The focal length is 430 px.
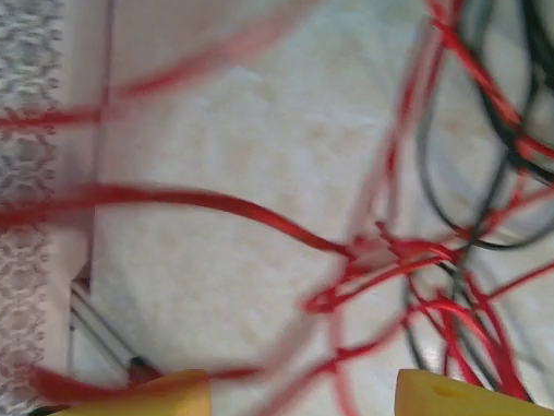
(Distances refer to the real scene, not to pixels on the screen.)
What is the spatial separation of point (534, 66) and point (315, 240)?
0.519ft

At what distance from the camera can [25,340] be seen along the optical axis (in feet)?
2.044

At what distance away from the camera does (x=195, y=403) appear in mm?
81

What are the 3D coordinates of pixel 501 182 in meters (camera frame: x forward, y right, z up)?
(0.198, 0.106, 0.012)

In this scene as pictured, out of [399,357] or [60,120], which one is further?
[60,120]

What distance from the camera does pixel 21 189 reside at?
582 mm

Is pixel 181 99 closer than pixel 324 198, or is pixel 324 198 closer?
pixel 324 198

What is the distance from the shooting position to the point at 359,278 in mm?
260

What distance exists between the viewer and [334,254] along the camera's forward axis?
0.275 metres

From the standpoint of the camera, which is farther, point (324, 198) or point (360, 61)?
point (324, 198)

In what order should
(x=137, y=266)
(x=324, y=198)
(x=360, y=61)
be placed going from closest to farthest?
(x=360, y=61), (x=324, y=198), (x=137, y=266)

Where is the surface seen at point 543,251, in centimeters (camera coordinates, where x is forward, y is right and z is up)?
(18.4, 11.9, -1.9)

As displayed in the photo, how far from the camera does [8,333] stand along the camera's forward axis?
607 mm

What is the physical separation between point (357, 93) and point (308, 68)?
4.8cm

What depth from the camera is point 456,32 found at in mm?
215

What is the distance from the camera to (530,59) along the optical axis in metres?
0.189

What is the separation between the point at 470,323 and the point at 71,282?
604 mm

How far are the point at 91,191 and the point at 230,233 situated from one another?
36.9 cm

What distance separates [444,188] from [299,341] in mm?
148

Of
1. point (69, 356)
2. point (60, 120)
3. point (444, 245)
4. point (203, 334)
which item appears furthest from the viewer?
point (69, 356)

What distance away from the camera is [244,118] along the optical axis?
0.343 meters

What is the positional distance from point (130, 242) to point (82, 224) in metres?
0.184

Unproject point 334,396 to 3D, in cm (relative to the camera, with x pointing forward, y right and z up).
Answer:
(27.3, 3.8, -12.4)
